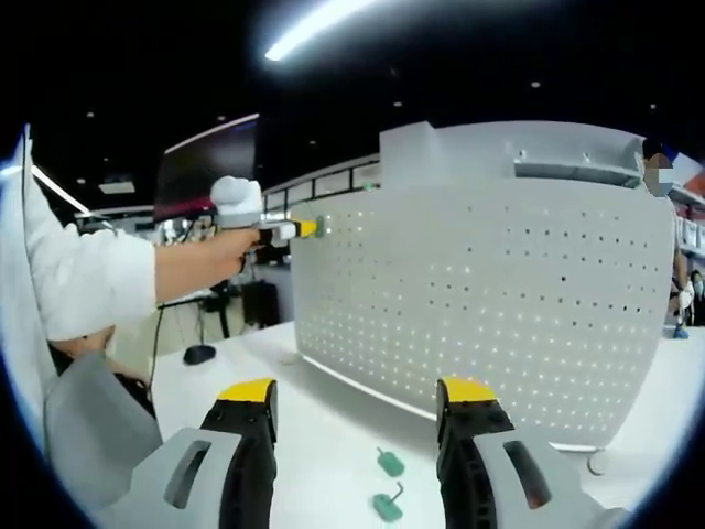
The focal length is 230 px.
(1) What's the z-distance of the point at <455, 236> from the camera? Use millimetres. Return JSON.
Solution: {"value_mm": 281}
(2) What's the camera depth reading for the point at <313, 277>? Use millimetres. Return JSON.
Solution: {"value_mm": 480}
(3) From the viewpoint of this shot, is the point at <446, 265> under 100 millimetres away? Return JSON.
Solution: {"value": false}
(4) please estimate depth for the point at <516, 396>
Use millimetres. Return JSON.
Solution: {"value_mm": 232}
